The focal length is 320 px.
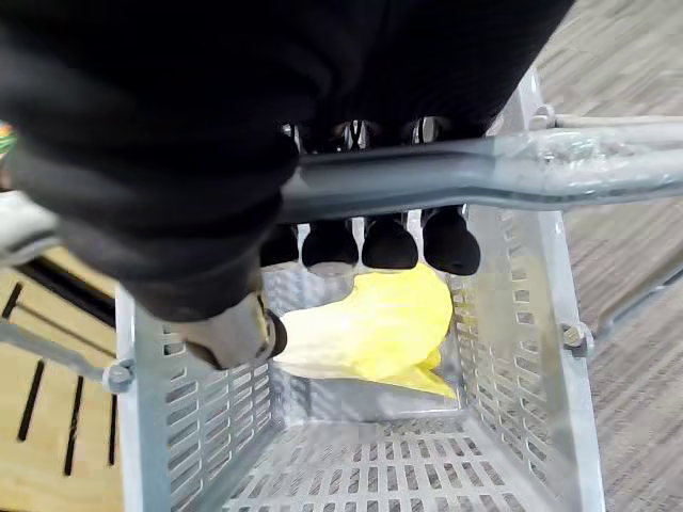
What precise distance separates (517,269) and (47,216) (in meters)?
0.216

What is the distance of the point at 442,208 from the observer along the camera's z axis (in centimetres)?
11.0

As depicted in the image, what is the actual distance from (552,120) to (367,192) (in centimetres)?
8.5

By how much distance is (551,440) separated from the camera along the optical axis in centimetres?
18.1

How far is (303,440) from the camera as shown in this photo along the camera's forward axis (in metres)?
0.327

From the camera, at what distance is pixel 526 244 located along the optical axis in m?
0.182

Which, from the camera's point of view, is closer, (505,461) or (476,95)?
(476,95)

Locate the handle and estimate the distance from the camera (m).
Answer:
(512,176), 0.069 m

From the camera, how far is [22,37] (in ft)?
0.110

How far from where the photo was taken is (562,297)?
160 millimetres

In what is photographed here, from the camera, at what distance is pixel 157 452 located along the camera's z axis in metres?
0.190

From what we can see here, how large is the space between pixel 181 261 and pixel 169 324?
0.024m

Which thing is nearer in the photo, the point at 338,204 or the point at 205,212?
the point at 205,212

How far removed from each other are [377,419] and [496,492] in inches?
6.15

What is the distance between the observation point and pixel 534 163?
2.69 inches

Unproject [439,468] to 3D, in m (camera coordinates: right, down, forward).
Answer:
(0.082, 0.154, 0.248)

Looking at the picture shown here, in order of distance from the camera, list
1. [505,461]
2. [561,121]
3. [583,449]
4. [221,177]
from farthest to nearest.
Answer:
1. [505,461]
2. [583,449]
3. [561,121]
4. [221,177]

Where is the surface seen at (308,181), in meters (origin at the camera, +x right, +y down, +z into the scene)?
(-0.005, -0.020, 0.073)
